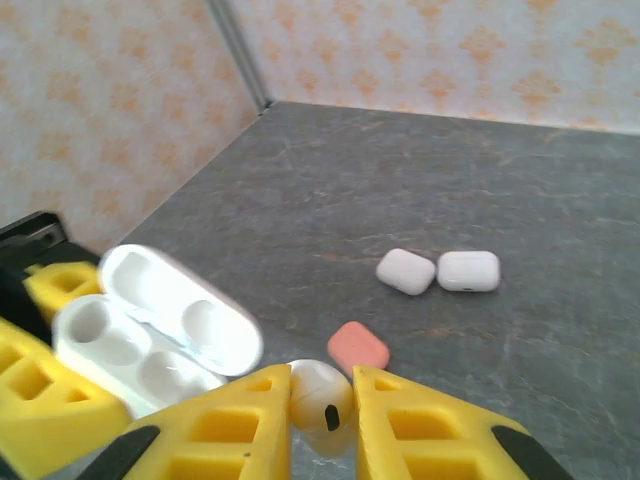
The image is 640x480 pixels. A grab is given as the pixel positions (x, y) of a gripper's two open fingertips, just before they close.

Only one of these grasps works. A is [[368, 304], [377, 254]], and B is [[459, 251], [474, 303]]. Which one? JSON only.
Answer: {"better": "B", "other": "slips"}

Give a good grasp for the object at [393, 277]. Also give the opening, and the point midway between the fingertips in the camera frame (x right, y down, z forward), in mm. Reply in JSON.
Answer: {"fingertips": [[408, 306], [411, 249]], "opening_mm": 76, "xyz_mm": [94, 43, 425]}

